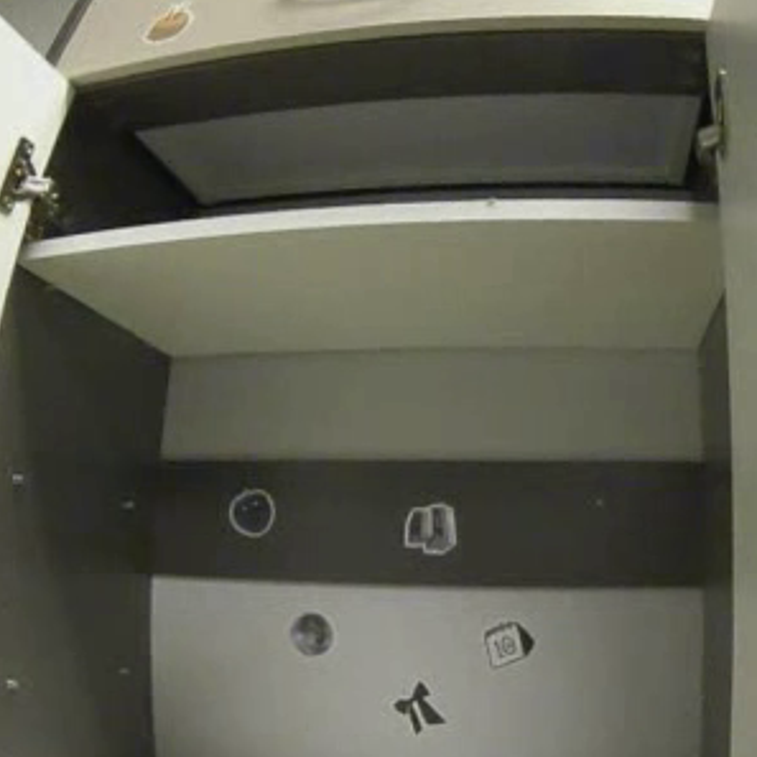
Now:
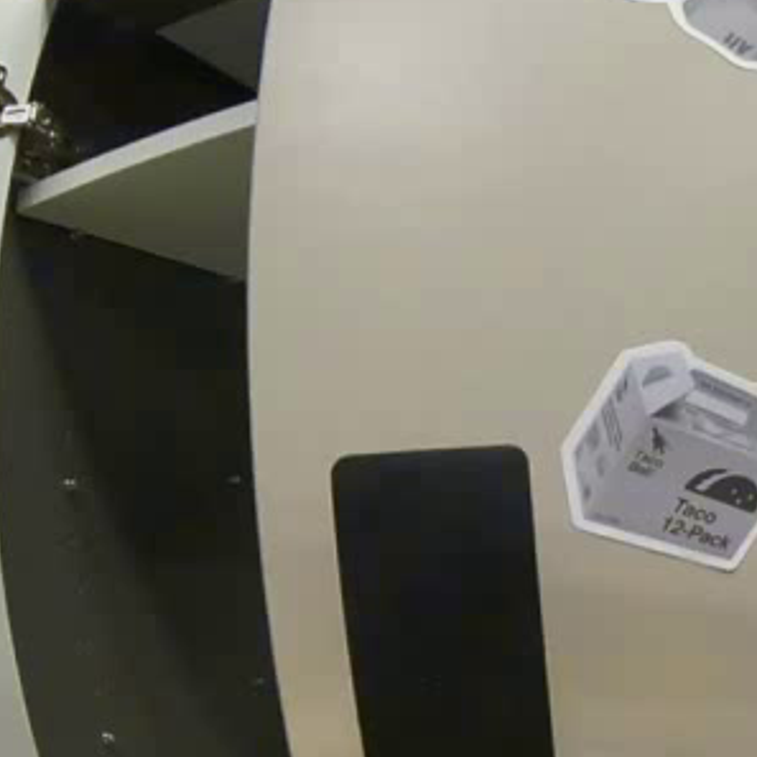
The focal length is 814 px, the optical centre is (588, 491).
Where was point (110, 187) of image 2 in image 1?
[96, 257]
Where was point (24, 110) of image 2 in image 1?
[41, 182]
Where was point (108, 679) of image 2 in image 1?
[19, 637]
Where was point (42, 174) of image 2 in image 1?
[42, 236]
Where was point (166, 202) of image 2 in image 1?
[128, 278]
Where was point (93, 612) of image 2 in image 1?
[18, 582]
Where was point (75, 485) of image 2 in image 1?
[22, 481]
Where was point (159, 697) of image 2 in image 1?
[51, 662]
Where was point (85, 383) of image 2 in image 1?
[40, 405]
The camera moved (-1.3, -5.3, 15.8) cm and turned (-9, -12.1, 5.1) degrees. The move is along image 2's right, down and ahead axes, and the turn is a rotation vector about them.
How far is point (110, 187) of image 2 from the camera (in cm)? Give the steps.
Same point in image 1: (96, 257)
Lens distortion: too large to triangulate
Estimated depth: about 33.0 cm
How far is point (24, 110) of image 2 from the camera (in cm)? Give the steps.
Same point in image 1: (41, 182)
Lens distortion: too large to triangulate
Estimated depth: about 29.9 cm
